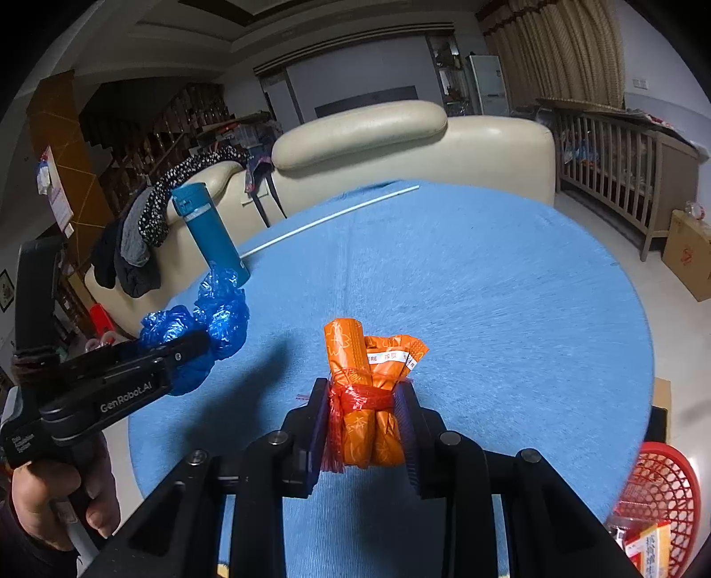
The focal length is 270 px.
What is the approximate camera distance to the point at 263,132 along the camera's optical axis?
312.3 cm

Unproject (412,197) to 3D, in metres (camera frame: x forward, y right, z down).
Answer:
(0.628, 0.132, -0.286)

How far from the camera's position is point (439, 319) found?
0.968 feet

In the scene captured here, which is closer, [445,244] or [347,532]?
[347,532]

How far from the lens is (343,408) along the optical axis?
110mm

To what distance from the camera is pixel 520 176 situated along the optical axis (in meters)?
0.638

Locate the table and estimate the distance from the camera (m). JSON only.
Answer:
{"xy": [489, 289], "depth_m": 0.308}

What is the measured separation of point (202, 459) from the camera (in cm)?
6.2

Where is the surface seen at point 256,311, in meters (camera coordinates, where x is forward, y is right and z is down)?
(0.409, -0.162, -0.003)

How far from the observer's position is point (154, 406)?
0.297m

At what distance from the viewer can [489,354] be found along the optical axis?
24.1 cm

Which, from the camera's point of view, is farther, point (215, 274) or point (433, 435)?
point (215, 274)

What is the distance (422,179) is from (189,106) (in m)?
4.193

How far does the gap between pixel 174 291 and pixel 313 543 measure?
1.304m

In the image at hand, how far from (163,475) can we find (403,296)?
0.369m

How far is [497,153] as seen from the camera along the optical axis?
611mm

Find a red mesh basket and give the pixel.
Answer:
[658,503]

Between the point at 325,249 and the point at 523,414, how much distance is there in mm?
431

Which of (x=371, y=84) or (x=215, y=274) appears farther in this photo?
(x=371, y=84)
